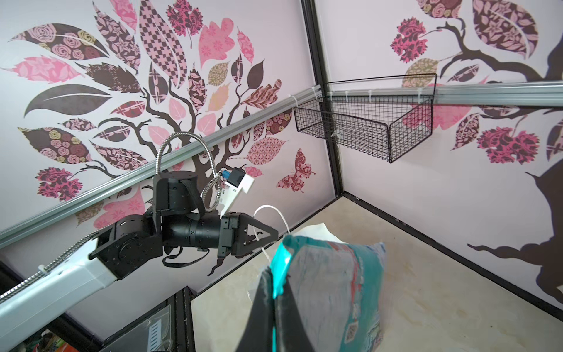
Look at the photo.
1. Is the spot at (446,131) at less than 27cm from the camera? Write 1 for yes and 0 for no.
0
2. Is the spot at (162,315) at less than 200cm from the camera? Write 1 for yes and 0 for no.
1
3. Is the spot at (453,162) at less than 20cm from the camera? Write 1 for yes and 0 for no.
0
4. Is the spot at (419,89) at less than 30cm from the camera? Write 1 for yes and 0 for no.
0
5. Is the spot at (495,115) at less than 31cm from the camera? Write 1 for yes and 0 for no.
0
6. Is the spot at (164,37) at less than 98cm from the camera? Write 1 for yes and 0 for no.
1
